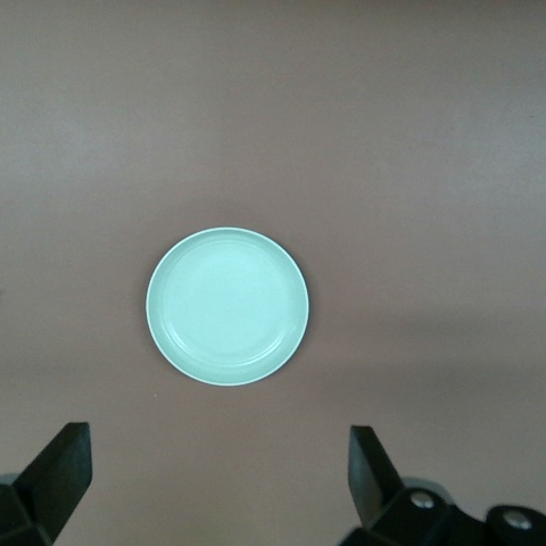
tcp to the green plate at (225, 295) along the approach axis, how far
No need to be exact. Along the tool axis, the green plate at (225, 295) sits beyond the tool tip by 0.40 m.
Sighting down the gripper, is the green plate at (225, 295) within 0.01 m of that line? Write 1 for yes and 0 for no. 0
